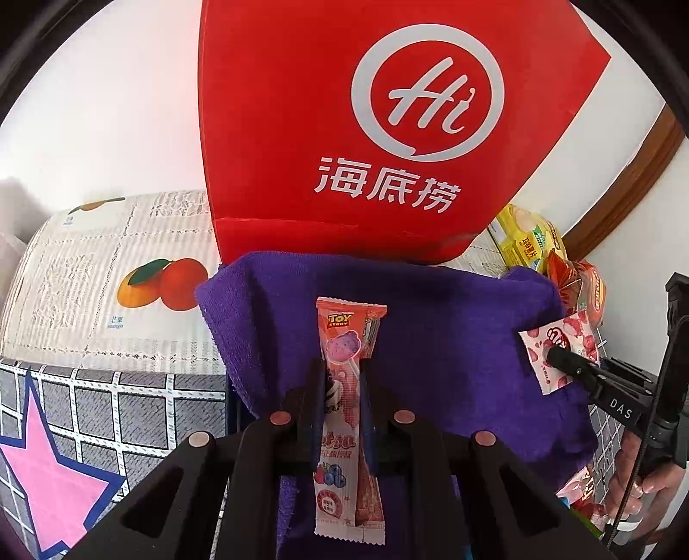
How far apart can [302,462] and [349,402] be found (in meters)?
0.047

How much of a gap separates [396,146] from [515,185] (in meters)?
0.107

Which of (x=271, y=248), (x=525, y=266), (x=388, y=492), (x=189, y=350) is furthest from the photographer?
(x=525, y=266)

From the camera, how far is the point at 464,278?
207mm

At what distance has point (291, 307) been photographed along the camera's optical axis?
17.5 cm

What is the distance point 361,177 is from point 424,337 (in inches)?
4.98

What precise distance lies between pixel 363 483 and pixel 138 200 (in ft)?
1.020

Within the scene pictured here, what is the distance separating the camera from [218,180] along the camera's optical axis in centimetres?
13.0

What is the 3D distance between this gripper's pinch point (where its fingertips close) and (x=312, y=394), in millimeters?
45

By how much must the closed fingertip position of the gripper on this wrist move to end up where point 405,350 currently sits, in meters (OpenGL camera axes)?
(0.049, -0.003, -0.059)

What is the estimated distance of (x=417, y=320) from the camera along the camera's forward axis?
0.660 feet

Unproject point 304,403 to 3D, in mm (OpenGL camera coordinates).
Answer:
(-11, -34, -82)

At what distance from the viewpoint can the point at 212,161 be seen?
0.387 ft

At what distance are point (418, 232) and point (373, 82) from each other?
121 millimetres

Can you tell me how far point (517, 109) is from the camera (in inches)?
3.76

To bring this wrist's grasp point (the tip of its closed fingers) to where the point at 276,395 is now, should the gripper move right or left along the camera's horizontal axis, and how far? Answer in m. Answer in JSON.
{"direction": "left", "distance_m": 0.038}

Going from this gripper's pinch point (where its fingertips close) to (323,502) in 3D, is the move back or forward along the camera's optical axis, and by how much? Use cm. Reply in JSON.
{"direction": "back", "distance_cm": 4.5}

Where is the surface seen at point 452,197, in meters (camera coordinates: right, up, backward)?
(0.078, 0.070, -0.162)

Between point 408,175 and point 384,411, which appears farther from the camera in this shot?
point 408,175

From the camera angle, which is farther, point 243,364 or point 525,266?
point 525,266

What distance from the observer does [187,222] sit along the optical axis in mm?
211

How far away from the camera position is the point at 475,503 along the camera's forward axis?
1.77 inches

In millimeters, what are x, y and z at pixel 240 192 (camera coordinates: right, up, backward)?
(-59, 63, -142)

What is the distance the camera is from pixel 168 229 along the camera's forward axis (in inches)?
7.96

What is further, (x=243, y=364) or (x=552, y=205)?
(x=552, y=205)

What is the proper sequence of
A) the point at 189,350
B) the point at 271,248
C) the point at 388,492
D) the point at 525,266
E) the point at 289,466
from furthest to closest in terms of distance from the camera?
the point at 525,266, the point at 271,248, the point at 189,350, the point at 388,492, the point at 289,466

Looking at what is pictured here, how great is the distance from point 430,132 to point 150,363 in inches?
8.76
